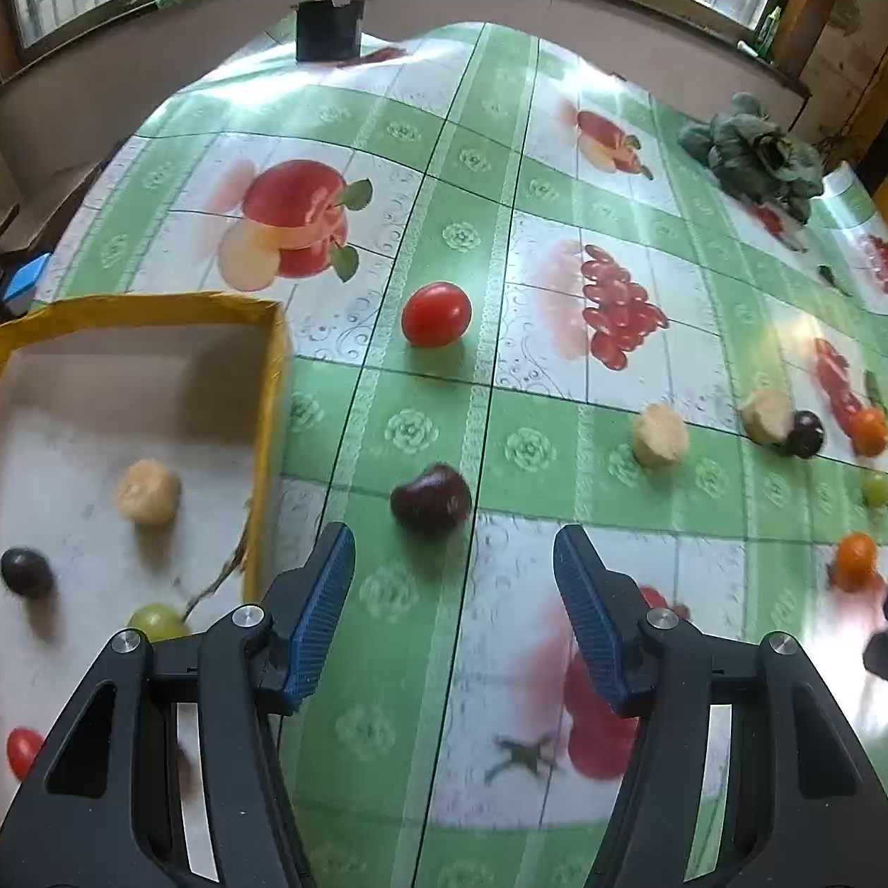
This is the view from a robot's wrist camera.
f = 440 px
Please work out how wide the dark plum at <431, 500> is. 2.9 cm
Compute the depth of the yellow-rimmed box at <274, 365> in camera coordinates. 14.0 cm
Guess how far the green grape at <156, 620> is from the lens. 11.7 cm
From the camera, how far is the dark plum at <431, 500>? 15.5 cm
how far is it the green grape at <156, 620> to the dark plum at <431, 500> 11.2 cm
